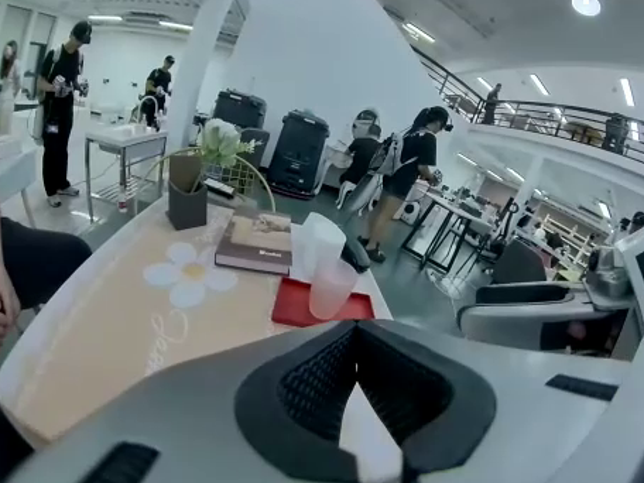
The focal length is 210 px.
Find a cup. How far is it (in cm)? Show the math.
Pixel: (334, 283)
Edge pixels: (315, 315), (341, 262)
Size in the image = sqrt((341 - 315)**2 + (315 - 262)**2) = 59 px
Real size ~ 10.9 cm
Distance = focal length * real size / size in the image = 210 * 10.9 / 59 = 38.8 cm
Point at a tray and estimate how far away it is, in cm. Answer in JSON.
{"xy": [290, 308], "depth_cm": 36.0}
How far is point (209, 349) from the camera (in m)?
0.24
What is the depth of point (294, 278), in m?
0.44
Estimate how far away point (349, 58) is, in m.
2.77
